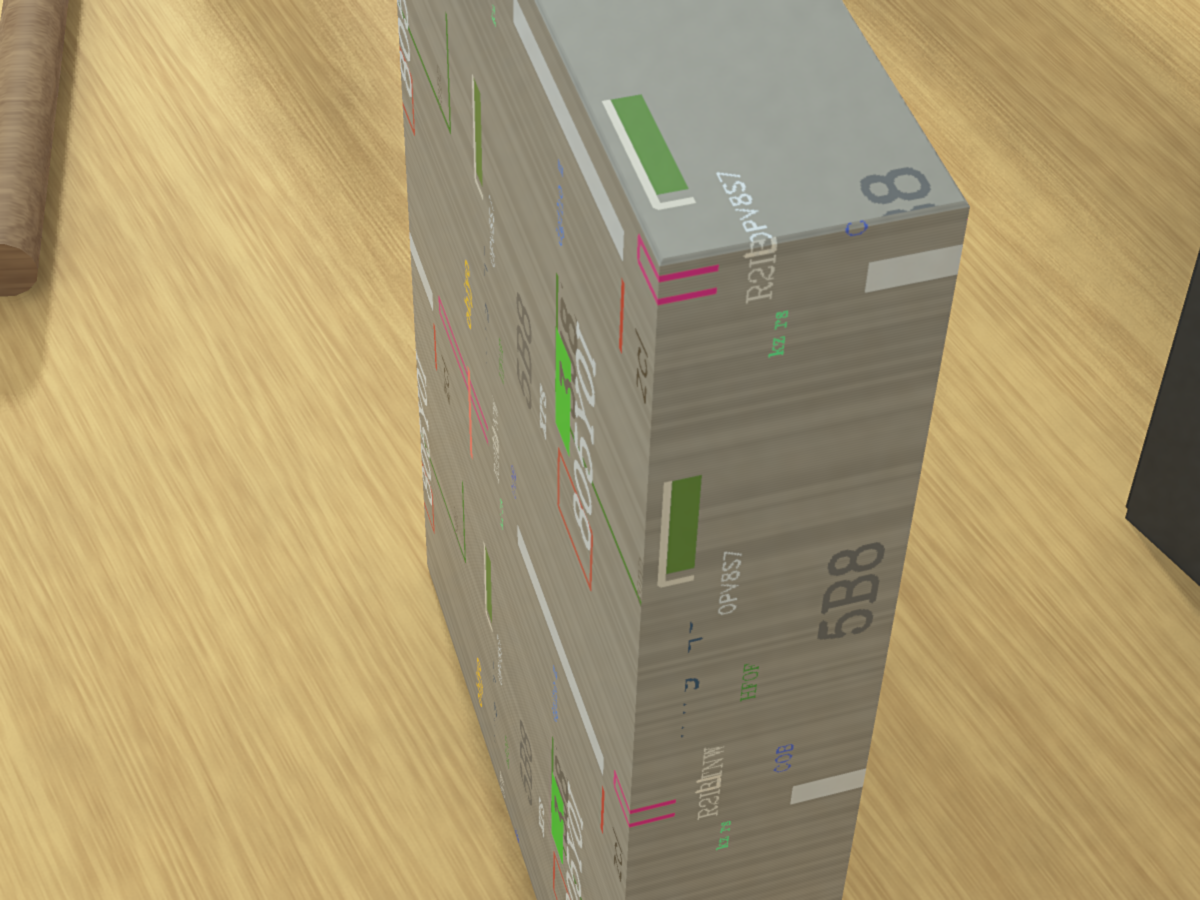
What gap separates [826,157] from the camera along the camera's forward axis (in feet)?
1.265

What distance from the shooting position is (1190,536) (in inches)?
28.03

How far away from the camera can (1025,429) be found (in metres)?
0.763

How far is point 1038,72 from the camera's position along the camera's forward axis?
35.24 inches

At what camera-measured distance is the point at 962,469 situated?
2.462 feet

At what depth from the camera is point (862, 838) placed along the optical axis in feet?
2.140

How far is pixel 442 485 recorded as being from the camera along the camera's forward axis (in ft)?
2.131

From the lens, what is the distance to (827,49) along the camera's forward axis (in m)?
0.406

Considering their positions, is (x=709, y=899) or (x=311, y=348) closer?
(x=709, y=899)

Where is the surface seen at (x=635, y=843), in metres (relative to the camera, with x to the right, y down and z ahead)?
(0.008, 0.085, 0.492)

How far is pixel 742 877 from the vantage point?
51.6cm

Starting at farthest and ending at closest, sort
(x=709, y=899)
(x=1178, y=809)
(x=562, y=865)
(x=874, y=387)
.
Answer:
(x=1178, y=809)
(x=562, y=865)
(x=709, y=899)
(x=874, y=387)

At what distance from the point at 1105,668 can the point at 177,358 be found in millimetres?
325

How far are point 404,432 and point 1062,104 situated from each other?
0.302m

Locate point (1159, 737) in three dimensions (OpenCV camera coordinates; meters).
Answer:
(0.167, 0.086, 0.679)

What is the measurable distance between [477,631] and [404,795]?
0.056 meters

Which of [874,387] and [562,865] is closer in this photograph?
[874,387]

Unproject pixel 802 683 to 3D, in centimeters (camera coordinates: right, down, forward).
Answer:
(4.1, 4.8, 46.6)

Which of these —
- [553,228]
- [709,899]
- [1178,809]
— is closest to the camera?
[553,228]

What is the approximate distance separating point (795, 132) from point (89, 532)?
396 millimetres

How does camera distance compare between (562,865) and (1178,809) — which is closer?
(562,865)

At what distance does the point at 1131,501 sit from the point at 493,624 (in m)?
0.234

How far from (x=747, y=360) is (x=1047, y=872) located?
12.07 inches
